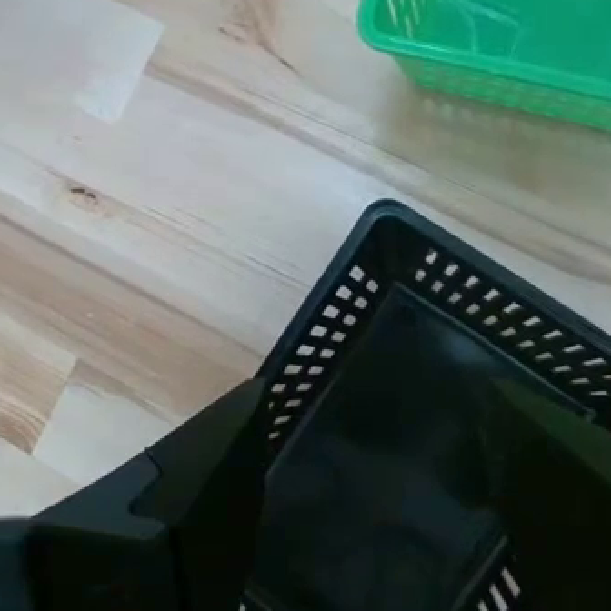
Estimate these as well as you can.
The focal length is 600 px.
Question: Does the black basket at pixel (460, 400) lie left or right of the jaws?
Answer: Right.

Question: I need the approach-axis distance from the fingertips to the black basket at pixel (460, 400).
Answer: About 0.089 metres.

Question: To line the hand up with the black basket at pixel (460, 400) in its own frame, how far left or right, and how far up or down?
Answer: 0.039 metres right and 0.050 metres down.

